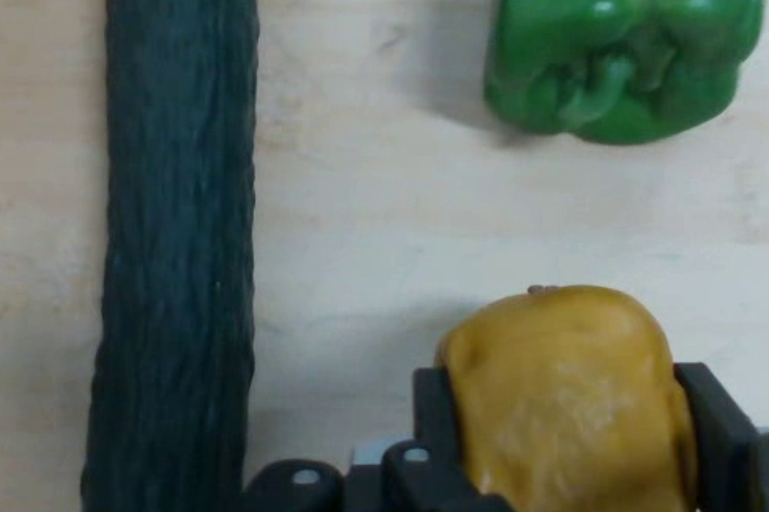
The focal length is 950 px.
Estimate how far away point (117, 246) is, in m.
0.228
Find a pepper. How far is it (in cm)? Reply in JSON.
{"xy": [626, 29], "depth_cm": 21.6}
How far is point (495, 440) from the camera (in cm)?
16.7
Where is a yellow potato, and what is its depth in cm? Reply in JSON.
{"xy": [579, 410], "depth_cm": 16.9}
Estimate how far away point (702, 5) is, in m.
0.214
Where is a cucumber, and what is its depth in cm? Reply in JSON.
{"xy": [174, 292], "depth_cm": 22.2}
